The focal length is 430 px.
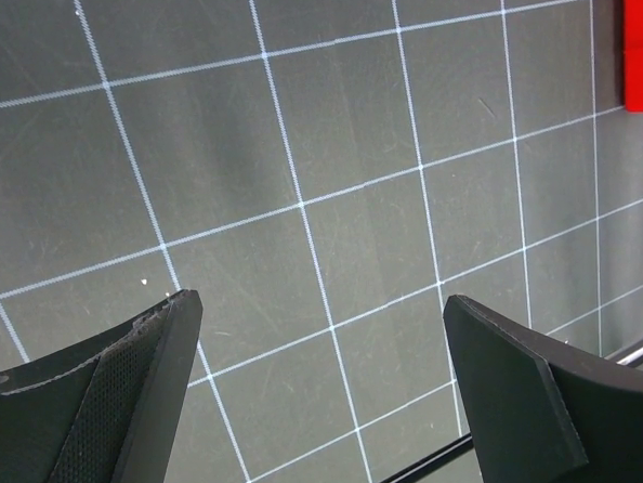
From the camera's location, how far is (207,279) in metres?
0.313

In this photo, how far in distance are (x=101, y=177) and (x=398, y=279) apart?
0.242m

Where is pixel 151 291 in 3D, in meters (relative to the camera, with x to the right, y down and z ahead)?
(-0.120, 0.035, 0.300)

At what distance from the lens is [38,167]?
263 millimetres

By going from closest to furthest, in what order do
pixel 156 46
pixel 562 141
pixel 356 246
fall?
1. pixel 156 46
2. pixel 356 246
3. pixel 562 141

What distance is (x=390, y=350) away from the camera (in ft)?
1.259

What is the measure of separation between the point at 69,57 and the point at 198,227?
0.128m

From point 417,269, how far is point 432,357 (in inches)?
3.68

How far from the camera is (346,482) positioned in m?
0.396

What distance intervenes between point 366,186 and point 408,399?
210 mm

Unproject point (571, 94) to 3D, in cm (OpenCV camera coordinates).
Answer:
(24.0, -14.1, 40.1)

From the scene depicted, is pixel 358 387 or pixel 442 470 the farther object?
pixel 442 470

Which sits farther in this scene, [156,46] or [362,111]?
[362,111]

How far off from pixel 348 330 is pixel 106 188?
0.702 feet

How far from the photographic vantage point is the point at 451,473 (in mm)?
442

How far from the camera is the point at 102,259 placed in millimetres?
285

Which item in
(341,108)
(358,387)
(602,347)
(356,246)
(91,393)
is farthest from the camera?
(602,347)

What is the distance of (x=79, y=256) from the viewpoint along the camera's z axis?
0.280 meters

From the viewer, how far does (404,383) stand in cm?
39.7

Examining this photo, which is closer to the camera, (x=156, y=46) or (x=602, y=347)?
(x=156, y=46)

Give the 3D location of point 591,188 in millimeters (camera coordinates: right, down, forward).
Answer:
(283, -55, 436)

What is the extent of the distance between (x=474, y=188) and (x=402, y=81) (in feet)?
0.386

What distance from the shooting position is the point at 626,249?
47.5cm
